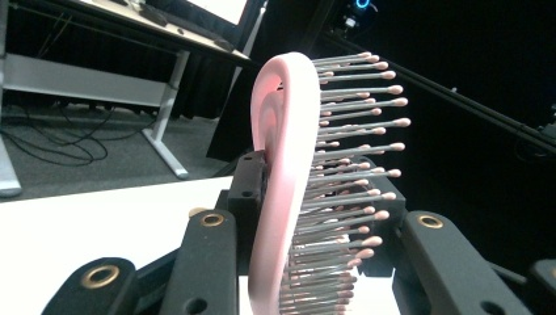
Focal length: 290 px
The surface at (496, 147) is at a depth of 1.0 meters.
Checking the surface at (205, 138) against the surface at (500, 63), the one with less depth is the surface at (500, 63).
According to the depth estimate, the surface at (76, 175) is 1.3 meters from the camera.
